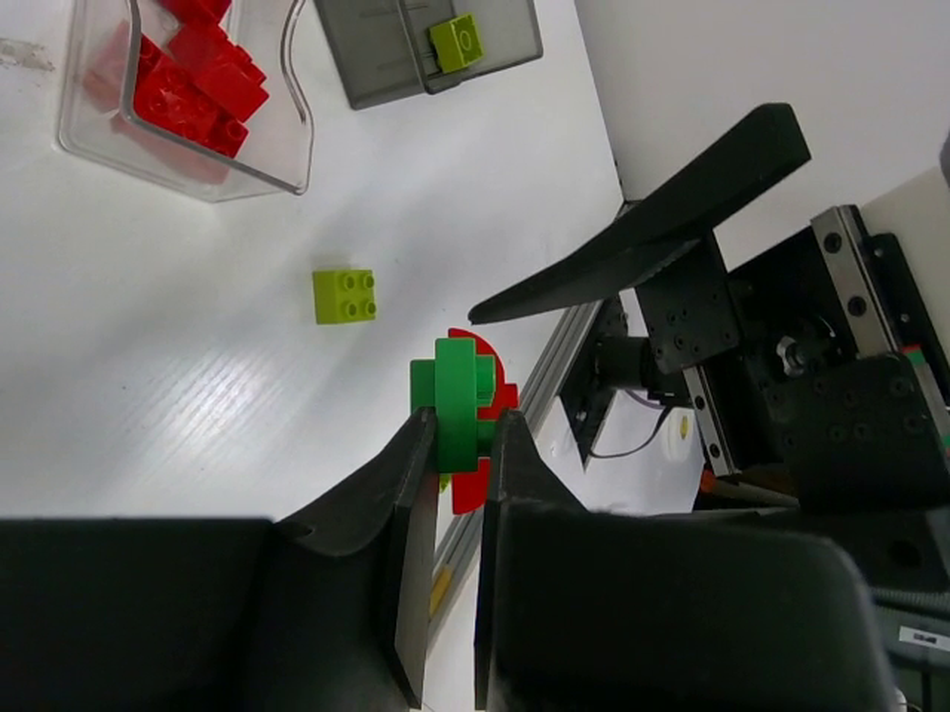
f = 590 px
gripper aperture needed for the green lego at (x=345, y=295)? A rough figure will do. About 3 centimeters across.
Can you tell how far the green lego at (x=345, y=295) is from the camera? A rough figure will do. Roughly 34 centimeters.
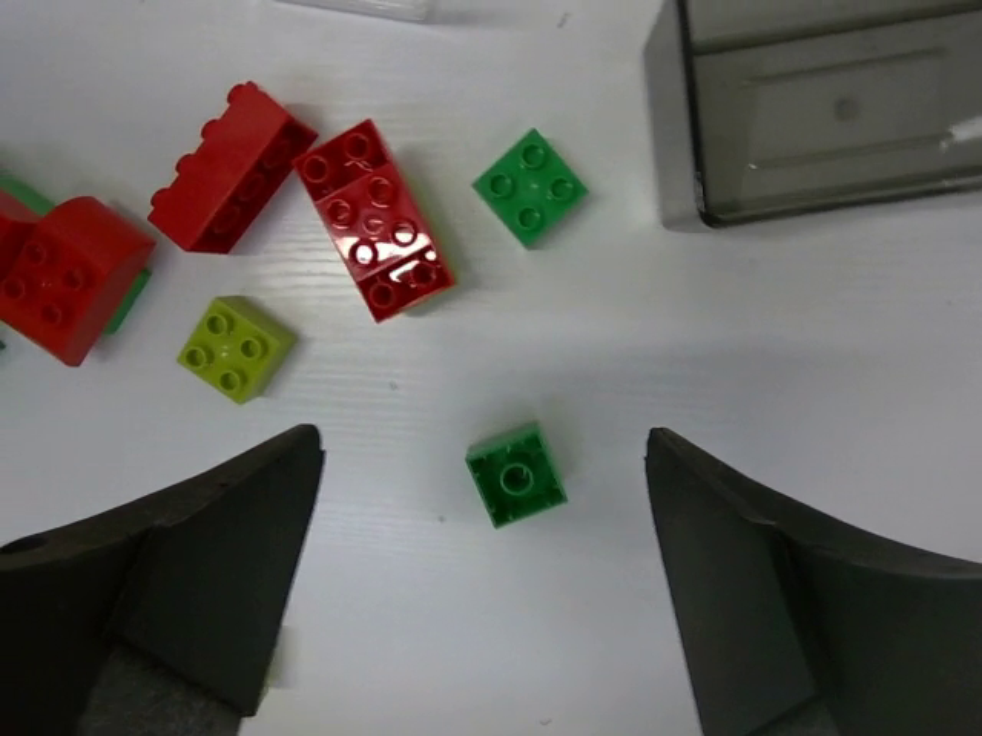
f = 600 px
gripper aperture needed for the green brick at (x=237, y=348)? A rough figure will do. About 3 centimeters across.
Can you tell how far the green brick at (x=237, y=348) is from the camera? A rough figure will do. Roughly 24 centimeters.
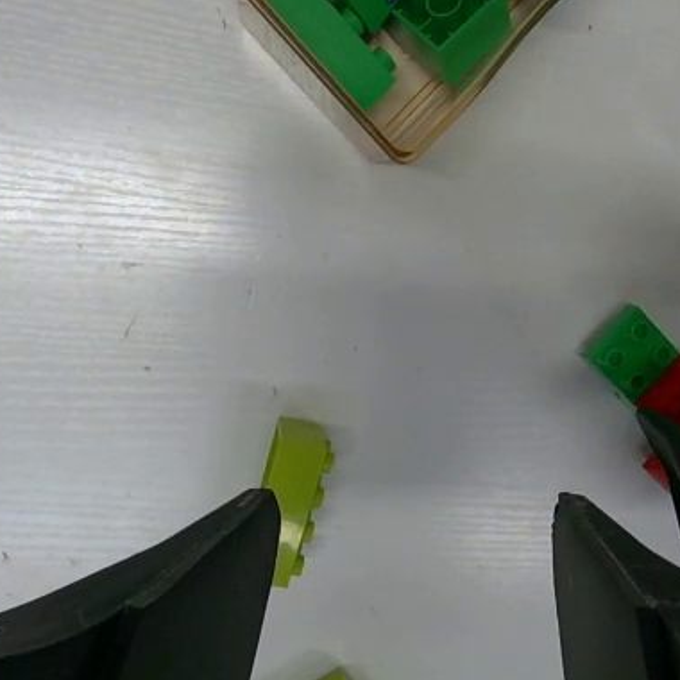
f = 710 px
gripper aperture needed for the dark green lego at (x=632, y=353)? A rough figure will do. About 3 centimeters across.
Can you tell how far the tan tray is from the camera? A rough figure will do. Roughly 28 centimeters.
